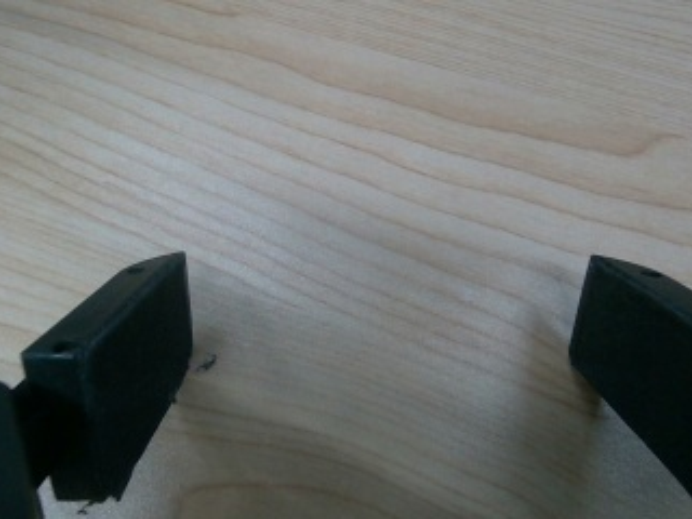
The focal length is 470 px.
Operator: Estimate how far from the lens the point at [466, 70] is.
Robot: The distance between the lens and the point at [466, 70] is 15 cm.
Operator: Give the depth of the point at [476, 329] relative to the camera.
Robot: The distance between the lens and the point at [476, 329] is 12 cm.
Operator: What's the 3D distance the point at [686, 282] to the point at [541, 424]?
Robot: Taking depth into account, the point at [686, 282] and the point at [541, 424] are 5 cm apart.
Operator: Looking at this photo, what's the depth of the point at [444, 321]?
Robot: In this image, the depth of the point at [444, 321] is roughly 12 cm.
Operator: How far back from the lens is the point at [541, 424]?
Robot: The camera is separated from the point at [541, 424] by 12 cm.
